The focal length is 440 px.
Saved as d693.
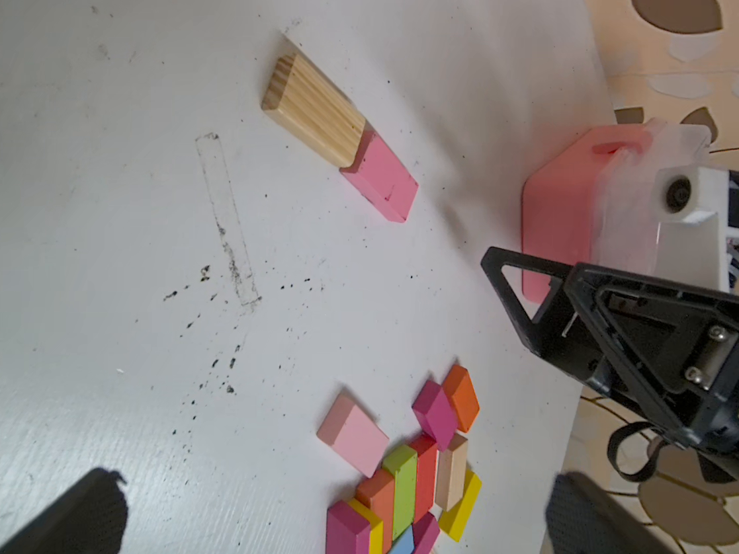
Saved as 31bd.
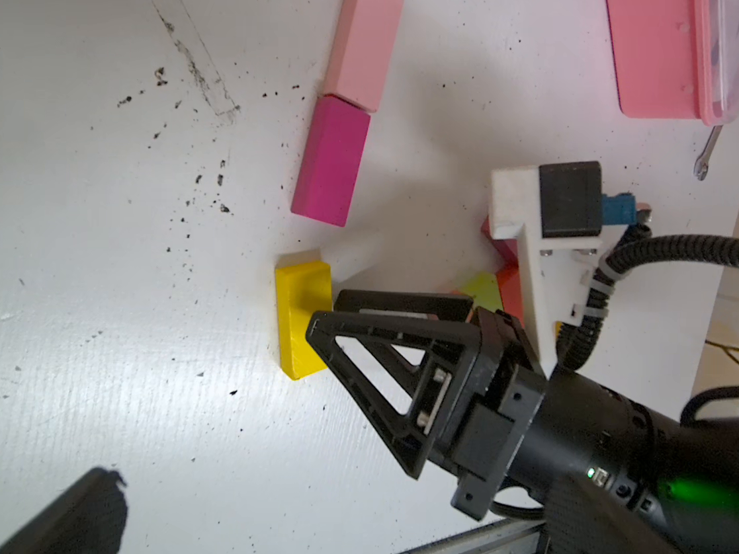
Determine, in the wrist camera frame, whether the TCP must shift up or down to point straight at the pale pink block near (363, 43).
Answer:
up
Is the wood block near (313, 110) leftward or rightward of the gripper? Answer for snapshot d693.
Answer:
left
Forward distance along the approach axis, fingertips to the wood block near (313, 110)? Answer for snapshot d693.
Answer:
171 millimeters
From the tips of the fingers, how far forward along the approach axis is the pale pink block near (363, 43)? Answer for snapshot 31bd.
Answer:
190 millimeters
